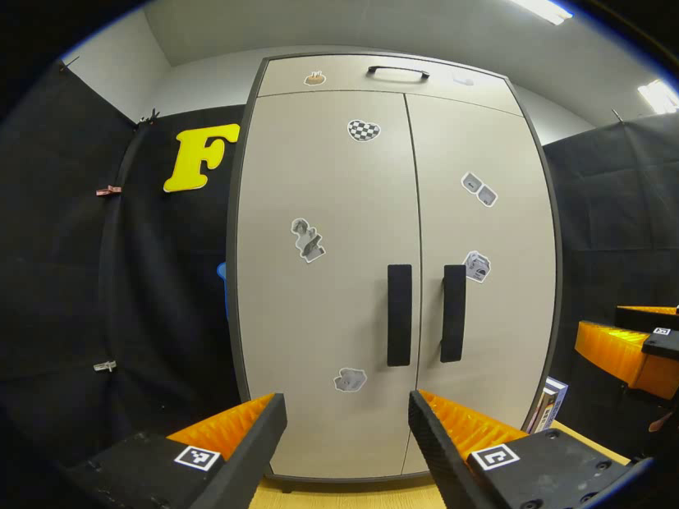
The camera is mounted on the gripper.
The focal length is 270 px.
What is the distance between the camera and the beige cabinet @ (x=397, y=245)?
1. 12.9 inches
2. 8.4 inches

1.

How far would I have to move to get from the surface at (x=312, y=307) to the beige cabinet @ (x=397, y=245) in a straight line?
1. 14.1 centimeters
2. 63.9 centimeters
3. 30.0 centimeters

1.

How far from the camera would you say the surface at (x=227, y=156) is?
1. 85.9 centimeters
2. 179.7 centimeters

1.

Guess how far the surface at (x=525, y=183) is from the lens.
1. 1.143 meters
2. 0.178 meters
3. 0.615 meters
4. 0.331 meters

4.

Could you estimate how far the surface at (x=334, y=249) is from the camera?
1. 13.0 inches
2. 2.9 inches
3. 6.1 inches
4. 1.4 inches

1.

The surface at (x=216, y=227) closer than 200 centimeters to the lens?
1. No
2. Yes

2.

